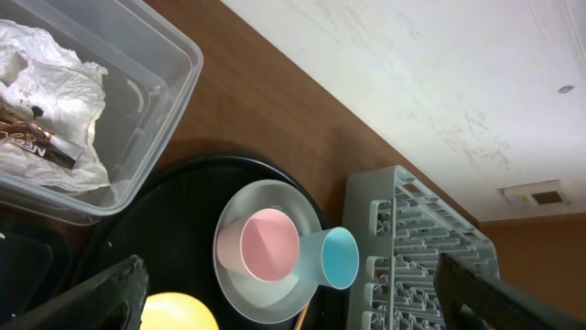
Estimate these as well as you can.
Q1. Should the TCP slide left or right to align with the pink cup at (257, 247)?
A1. Left, that's it.

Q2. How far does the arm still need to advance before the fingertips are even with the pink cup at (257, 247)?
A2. Still 18.7 cm.

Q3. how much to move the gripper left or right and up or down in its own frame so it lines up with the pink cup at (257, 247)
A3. It's 3.9 cm left and 15.5 cm down.

